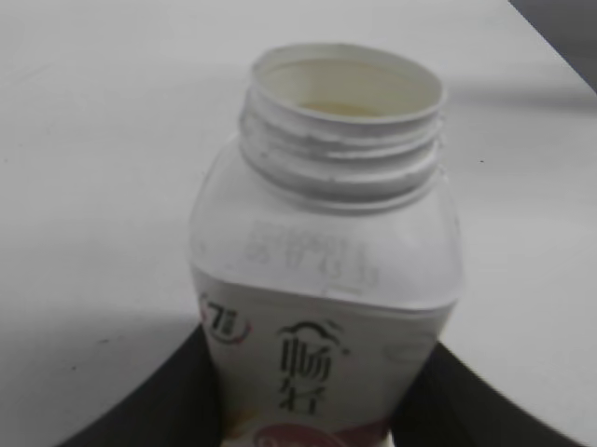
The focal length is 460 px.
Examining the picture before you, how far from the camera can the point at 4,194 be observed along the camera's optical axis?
0.22m

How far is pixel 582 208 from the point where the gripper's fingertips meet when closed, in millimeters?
186

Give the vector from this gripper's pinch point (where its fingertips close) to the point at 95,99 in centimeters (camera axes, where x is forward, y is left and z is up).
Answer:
(16.4, 12.7, 10.2)

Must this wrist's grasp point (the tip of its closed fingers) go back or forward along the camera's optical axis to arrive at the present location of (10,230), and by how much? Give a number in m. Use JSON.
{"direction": "forward", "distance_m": 0.078}

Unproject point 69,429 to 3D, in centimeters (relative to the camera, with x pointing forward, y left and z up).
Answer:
(13.5, 6.7, -6.5)

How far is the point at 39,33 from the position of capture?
1.159 ft

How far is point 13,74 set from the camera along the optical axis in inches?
11.92

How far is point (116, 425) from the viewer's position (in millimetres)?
71

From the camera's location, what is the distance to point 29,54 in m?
0.33

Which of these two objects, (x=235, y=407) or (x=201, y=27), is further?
(x=201, y=27)

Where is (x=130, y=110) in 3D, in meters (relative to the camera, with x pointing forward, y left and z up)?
(0.276, 0.101, 0.059)

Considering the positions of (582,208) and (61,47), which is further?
(61,47)

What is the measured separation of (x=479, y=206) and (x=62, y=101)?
0.808 feet

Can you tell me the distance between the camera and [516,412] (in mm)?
75

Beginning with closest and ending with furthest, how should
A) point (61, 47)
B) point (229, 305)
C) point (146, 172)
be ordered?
point (229, 305) → point (146, 172) → point (61, 47)

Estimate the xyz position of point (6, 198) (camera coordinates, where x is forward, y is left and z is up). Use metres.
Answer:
(0.214, 0.135, 0.004)

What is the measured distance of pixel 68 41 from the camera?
0.34 meters

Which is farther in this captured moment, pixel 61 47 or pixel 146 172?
pixel 61 47

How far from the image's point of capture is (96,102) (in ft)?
0.92

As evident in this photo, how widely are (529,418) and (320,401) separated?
3.6 centimetres

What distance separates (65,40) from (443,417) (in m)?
0.37

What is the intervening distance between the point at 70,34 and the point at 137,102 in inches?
4.87

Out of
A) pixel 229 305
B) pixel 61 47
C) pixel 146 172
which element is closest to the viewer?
pixel 229 305

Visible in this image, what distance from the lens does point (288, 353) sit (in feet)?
0.28

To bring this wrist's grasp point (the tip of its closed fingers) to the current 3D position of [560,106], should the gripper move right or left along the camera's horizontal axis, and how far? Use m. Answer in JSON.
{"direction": "right", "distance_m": 0.173}

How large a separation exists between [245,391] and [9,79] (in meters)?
0.30

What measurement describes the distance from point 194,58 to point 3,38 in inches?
5.83
